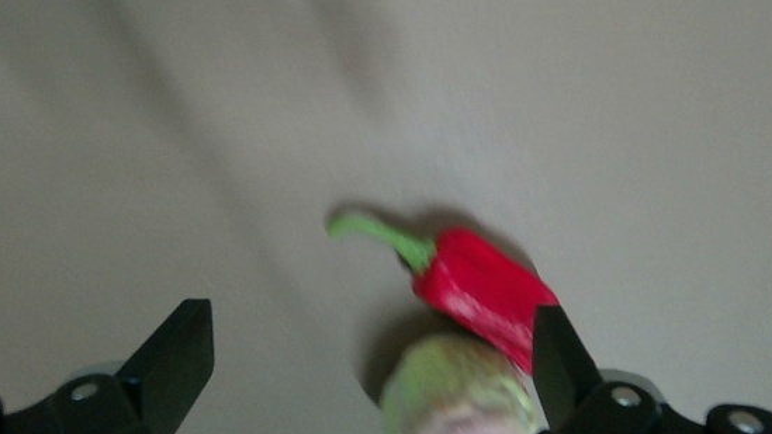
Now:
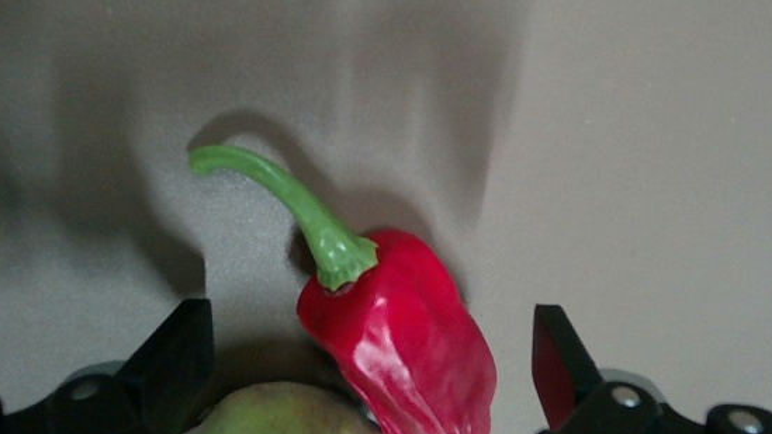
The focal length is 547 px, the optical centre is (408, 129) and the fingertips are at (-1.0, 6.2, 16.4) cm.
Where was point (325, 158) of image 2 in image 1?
[395, 205]
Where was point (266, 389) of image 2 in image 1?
[424, 345]
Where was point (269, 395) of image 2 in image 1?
[426, 347]
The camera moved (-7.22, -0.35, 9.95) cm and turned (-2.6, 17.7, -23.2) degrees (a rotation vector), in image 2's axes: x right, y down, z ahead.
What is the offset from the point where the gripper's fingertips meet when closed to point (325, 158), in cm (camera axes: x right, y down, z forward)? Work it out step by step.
In image 1: (395, 205)
Lens distortion: small
Corrected for the turn = (395, 205) rotated by (2.6, -17.7, 23.2) degrees = (198, 137)
Parallax in x = 198 - 325 = -127 px
Pixels from centre = 198 - 408 = -210 px
Depth = (focal length * move right - pixels from centre * move ahead) / parallax = (547 * (-7.22) - (-210) * 9.95) / (-127) = (-3949.34 - (-2089.5)) / (-127) = -1859.84 / (-127) = 14.6 cm
Right of the camera = (x - centre x) * depth / focal length = (325 - 408) * 14.6 / 547 = -2.2 cm
Down from the camera = (y - centre y) * depth / focal length = (158 - 129) * 14.6 / 547 = 0.8 cm
Offset = (right, down, depth) - fingertips = (-2.2, 0.8, 14.6) - (-1.0, 6.2, 16.4) = (-1.2, -5.4, -1.8) cm
Would closing now pinch that exact spot? no
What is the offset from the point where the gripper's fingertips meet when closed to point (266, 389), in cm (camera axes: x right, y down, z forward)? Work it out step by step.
In image 1: (424, 345)
Lens distortion: small
Corrected for the turn = (424, 345) rotated by (2.6, -17.7, 23.2) degrees = (169, 283)
Parallax in y = 283 - 389 = -106 px
Pixels from centre = 283 - 129 = 154 px
Depth = (focal length * move down - pixels from centre * move ahead) / parallax = (547 * (-0.35) - 154 * 9.95) / (-106) = (-191.45 - 1532.3) / (-106) = -1723.75 / (-106) = 16.3 cm
Right of the camera = (x - centre x) * depth / focal length = (266 - 408) * 16.3 / 547 = -4.2 cm
Down from the camera = (y - centre y) * depth / focal length = (389 - 129) * 16.3 / 547 = 7.7 cm
Offset = (right, down, depth) - fingertips = (-4.2, 7.7, 16.3) - (-1.0, 6.2, 16.4) = (-3.2, 1.5, -0.1) cm
Would closing now pinch that exact spot? maybe
